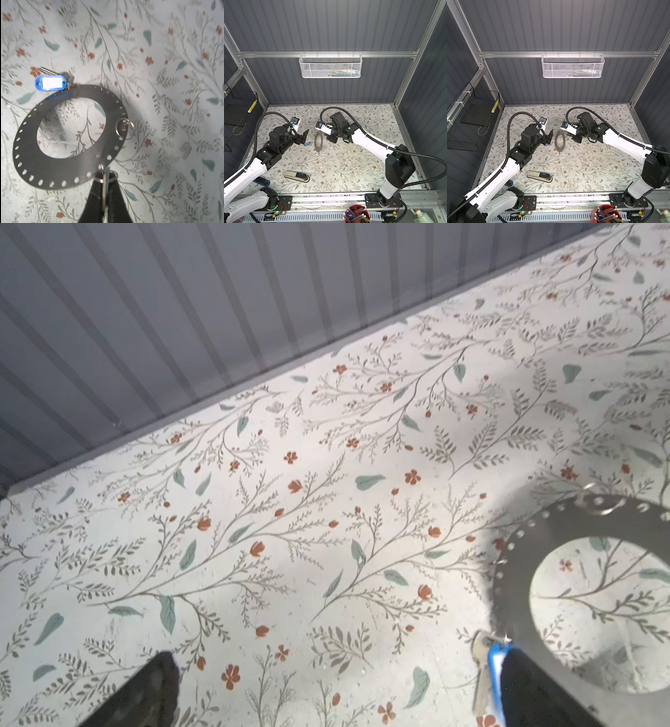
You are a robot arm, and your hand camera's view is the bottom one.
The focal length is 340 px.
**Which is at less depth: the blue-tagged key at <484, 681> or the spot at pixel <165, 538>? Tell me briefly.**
The blue-tagged key at <484, 681> is closest.

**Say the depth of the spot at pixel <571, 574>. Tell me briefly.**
Depth: 27 cm.

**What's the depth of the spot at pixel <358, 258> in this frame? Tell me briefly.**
The depth is 47 cm.

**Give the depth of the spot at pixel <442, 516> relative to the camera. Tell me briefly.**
Somewhere near 32 cm.

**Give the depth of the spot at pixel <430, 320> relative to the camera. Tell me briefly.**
Estimated at 49 cm.

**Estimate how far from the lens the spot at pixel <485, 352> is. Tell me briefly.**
Somewhere near 43 cm.

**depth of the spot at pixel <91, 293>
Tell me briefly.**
Around 39 cm.

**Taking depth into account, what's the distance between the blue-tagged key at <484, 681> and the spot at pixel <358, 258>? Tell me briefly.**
approx 47 cm

